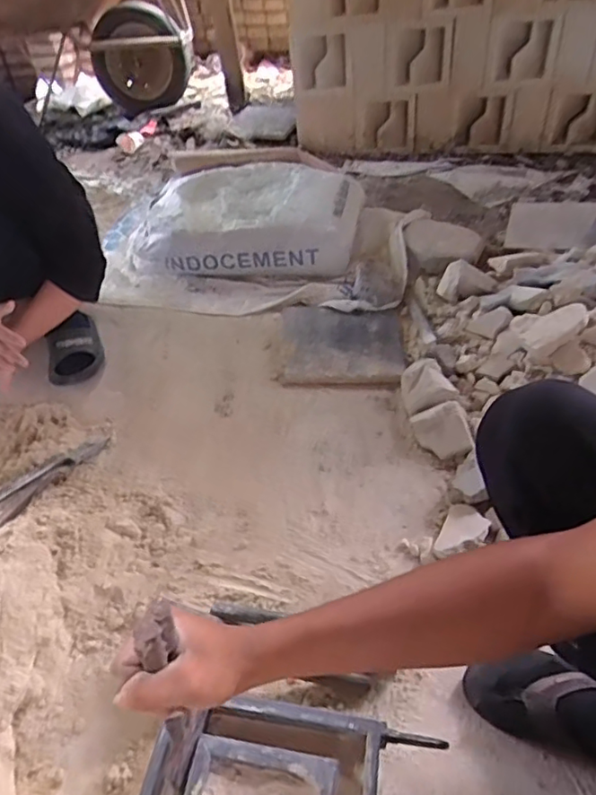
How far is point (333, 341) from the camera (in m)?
1.223
